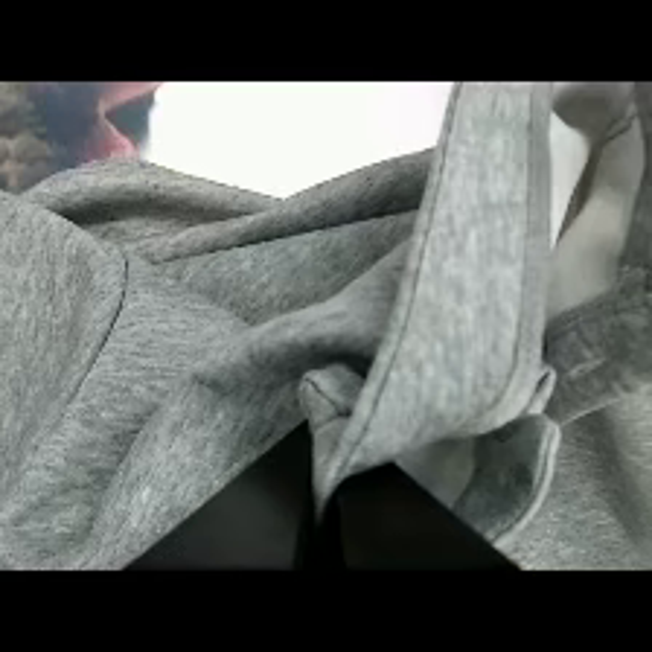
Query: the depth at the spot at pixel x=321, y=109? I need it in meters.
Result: 0.291 m.
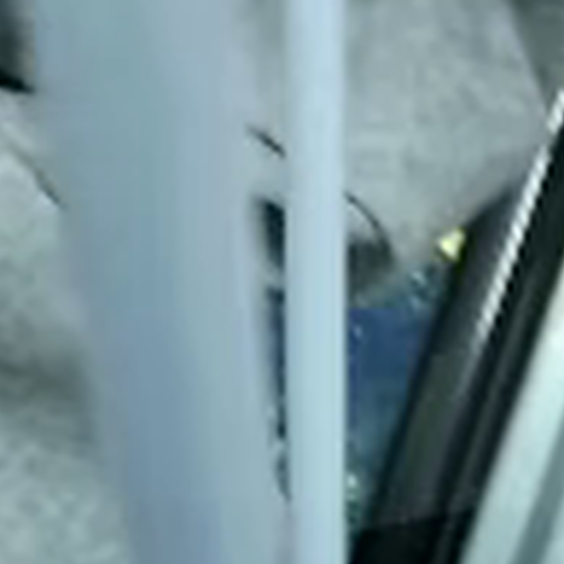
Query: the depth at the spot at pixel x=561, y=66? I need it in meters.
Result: 0.354 m.
